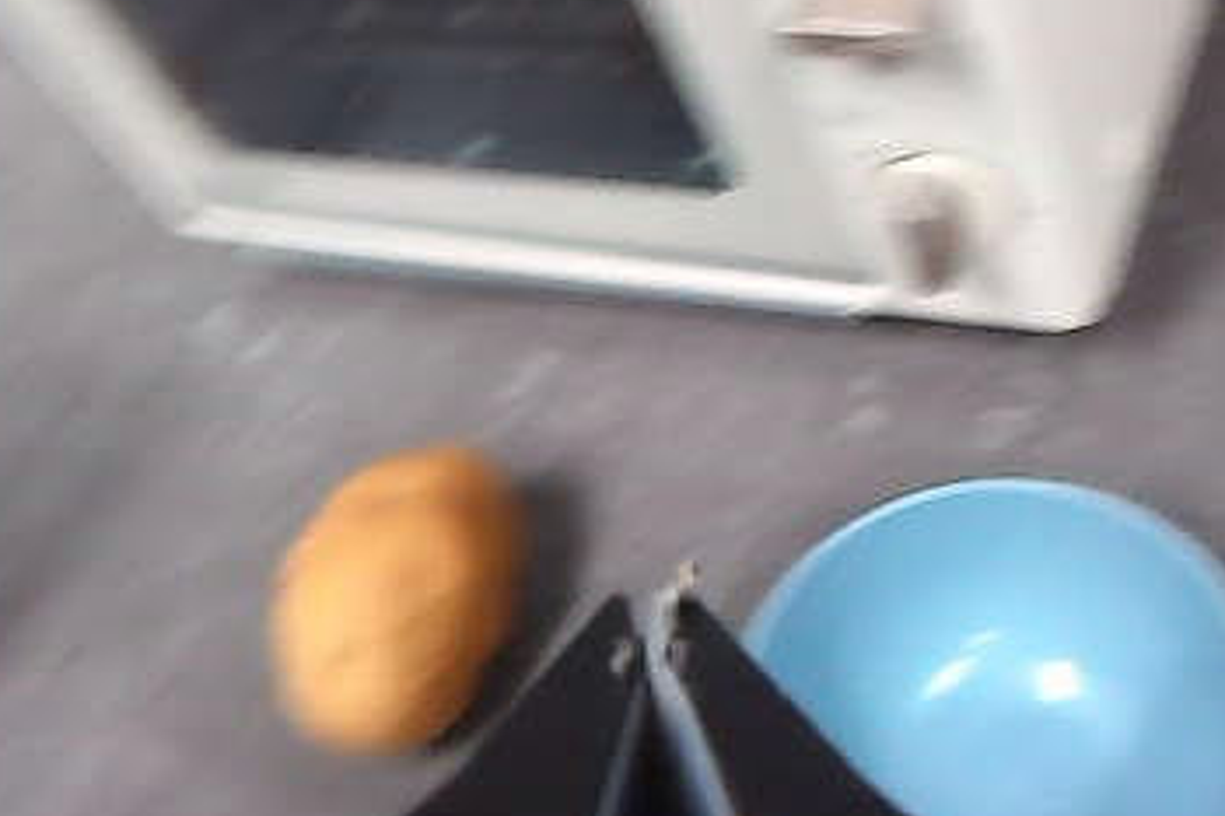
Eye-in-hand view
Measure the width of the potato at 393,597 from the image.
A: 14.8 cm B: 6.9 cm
B: 6.9 cm
